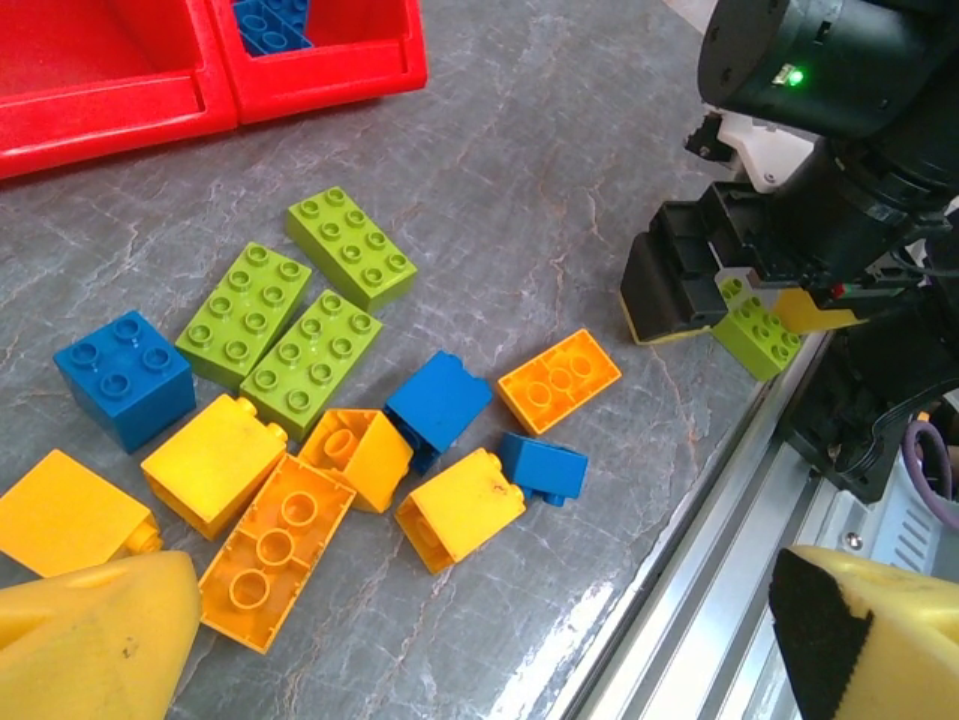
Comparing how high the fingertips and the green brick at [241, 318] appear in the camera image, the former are lower.
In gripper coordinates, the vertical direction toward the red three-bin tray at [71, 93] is up.
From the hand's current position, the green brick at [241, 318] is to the left.
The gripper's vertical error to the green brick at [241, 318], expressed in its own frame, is 2.2 centimeters down.
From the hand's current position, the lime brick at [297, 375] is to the left.
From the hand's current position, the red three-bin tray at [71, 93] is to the left.
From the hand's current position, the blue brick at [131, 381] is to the left.
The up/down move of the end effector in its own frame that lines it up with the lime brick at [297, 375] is 4.2 centimeters down.
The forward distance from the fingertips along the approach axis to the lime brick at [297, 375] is 15.1 centimeters.
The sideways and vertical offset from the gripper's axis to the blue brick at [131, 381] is 12.3 centimeters left and 2.4 centimeters down.
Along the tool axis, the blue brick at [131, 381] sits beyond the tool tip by 11.1 centimeters.
